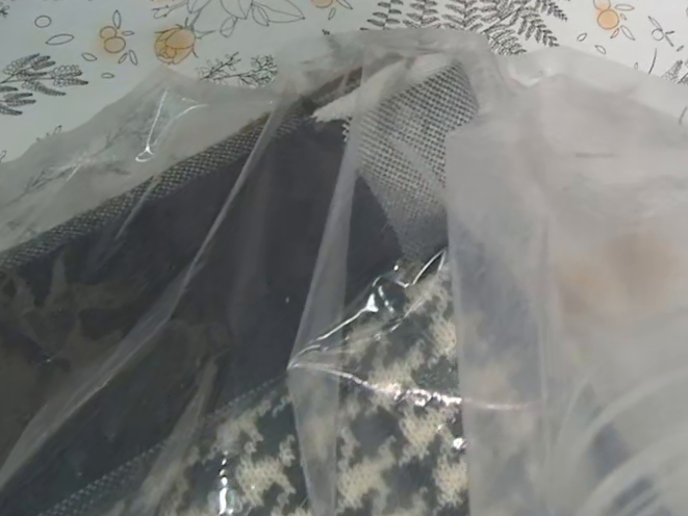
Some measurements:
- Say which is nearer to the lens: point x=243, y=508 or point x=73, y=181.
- Point x=243, y=508
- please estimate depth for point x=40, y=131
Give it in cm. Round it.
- 36 centimeters
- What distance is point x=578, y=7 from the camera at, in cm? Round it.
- 36 centimeters
